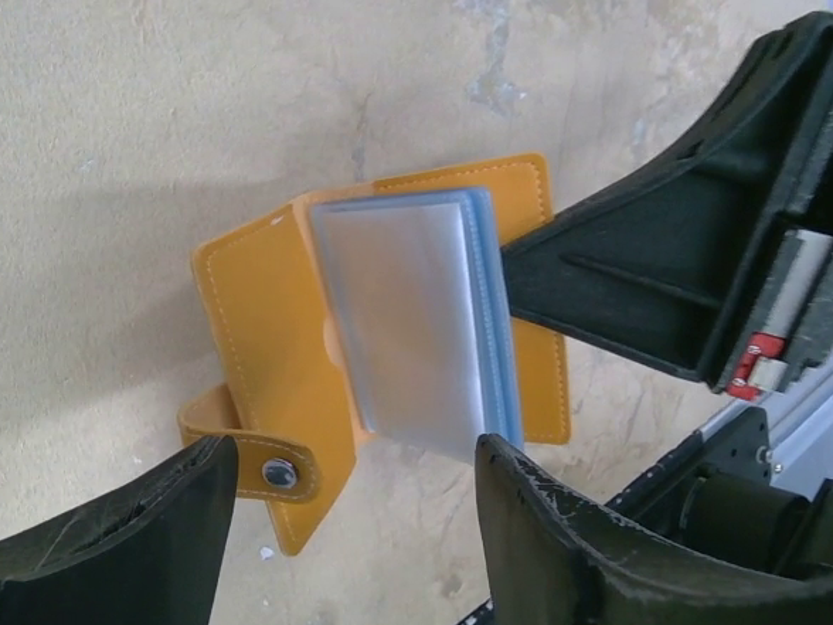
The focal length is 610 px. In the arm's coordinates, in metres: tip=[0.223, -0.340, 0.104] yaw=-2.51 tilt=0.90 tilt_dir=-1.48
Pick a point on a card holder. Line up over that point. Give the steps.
Card holder: pixel (282, 407)
Where the gripper would land: (281, 417)
Error right in the image ≈ 0.001 m
Error up in the image ≈ 0.003 m
Image right, in the arm's axes = (cos(yaw), sin(yaw)) = (cos(-2.51), sin(-2.51)) = (-0.807, -0.590)
Image up, in the arm's axes = (-sin(yaw), cos(yaw)) = (0.590, -0.807)
Move = error right * image right + error up * image up = 0.001 * (-0.807, -0.590) + 0.003 * (0.590, -0.807) = (0.001, -0.003) m
Goal = tip + move = (0.223, -0.340) + (0.001, -0.003) = (0.224, -0.343) m
Distance to move = sqrt(0.001^2 + (-0.003)^2) = 0.003 m
Lined up to begin with (within 0.02 m)? 0.003 < 0.02, so yes
